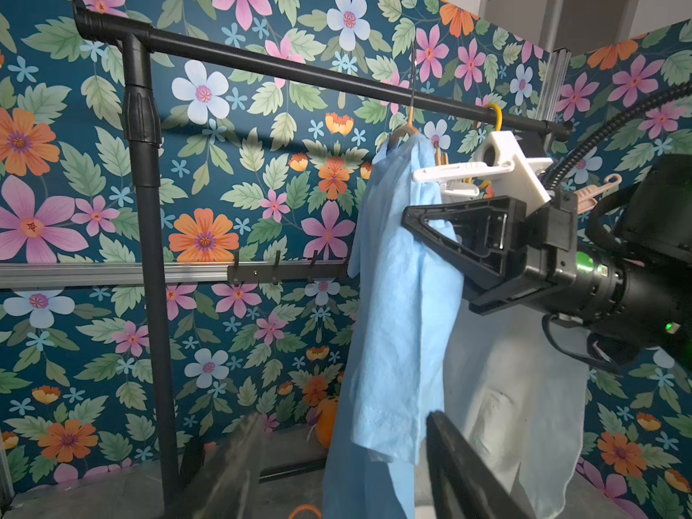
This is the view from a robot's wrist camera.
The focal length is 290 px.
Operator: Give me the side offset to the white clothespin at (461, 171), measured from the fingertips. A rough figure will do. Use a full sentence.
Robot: Lining my fingers up with the white clothespin at (461, 171) takes a sideways move of 9 cm to the right.
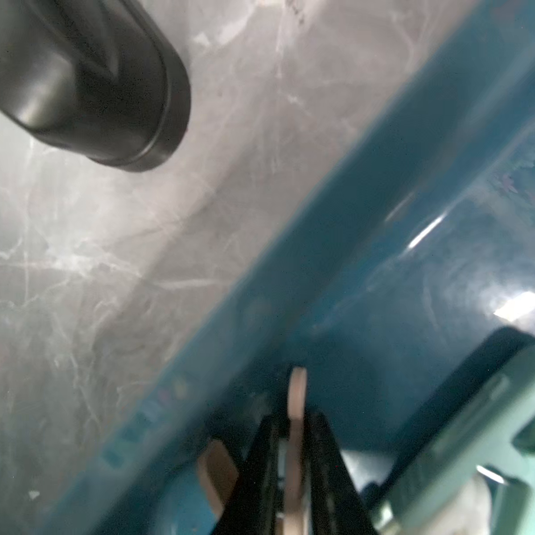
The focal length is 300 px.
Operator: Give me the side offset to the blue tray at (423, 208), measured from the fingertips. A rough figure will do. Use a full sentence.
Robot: Lining my fingers up with the blue tray at (423, 208) takes a sideways move of 4 cm to the right.
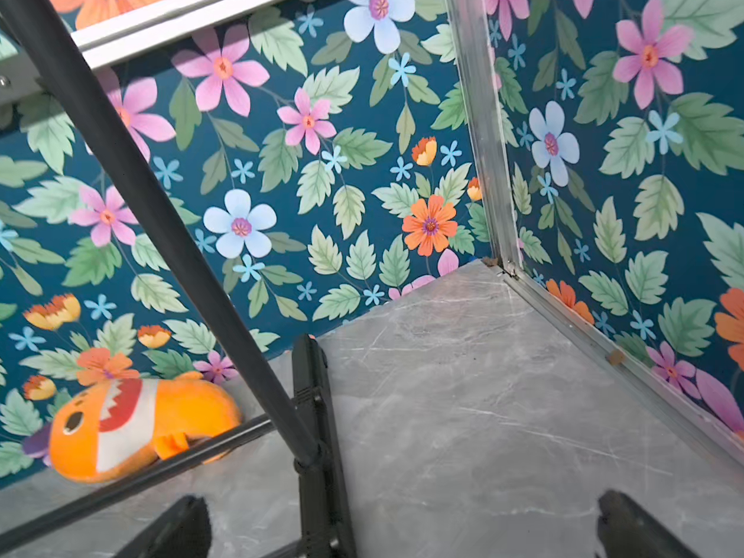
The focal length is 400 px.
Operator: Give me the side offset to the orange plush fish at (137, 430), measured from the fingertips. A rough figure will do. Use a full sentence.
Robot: Lining my fingers up with the orange plush fish at (137, 430) takes a sideways move of 28 cm to the left.
